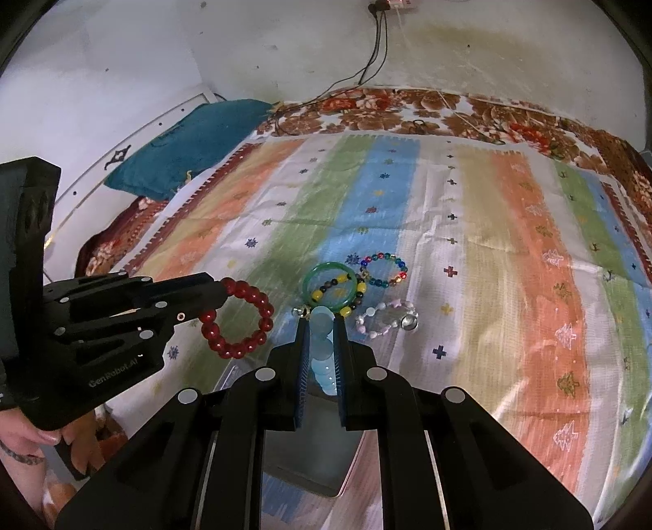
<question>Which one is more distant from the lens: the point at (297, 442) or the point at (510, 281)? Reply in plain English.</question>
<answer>Of the point at (297, 442) and the point at (510, 281), the one with the larger depth is the point at (510, 281).</answer>
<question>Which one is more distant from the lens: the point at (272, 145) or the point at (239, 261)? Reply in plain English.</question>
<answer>Of the point at (272, 145) and the point at (239, 261), the one with the larger depth is the point at (272, 145).</answer>
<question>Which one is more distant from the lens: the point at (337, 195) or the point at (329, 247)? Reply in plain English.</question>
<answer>Of the point at (337, 195) and the point at (329, 247), the one with the larger depth is the point at (337, 195).</answer>
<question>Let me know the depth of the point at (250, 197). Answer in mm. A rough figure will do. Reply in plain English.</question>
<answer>The estimated depth of the point at (250, 197) from the camera is 546 mm.</answer>
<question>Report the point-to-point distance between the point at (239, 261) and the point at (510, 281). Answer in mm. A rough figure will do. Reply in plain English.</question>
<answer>The Euclidean distance from the point at (239, 261) to the point at (510, 281) measures 418 mm.</answer>
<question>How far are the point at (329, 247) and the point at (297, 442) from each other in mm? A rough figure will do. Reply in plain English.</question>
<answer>The segment joining the point at (329, 247) and the point at (297, 442) has a length of 280 mm.</answer>
